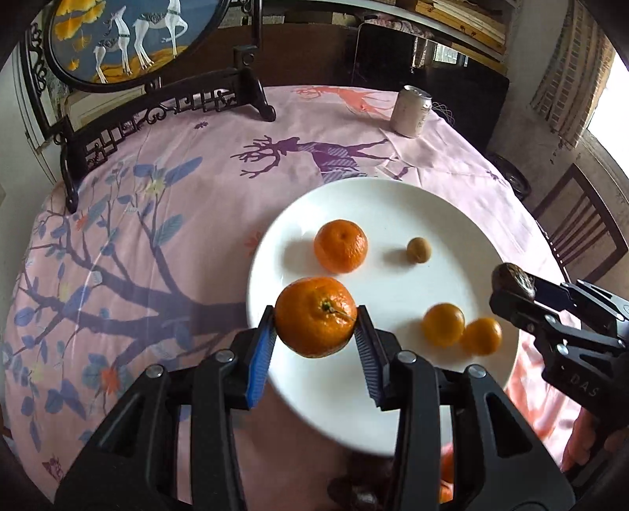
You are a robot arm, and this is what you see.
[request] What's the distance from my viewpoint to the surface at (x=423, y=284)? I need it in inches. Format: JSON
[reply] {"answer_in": 8.3}
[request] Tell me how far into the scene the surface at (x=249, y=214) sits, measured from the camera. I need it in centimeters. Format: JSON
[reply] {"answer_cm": 23.6}
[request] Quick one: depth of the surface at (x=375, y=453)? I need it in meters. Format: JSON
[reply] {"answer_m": 0.108}
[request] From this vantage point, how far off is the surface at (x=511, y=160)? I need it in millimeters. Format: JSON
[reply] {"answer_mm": 1053}
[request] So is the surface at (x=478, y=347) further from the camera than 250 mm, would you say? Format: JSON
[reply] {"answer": false}
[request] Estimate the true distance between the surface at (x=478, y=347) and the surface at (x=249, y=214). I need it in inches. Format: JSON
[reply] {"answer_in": 9.8}
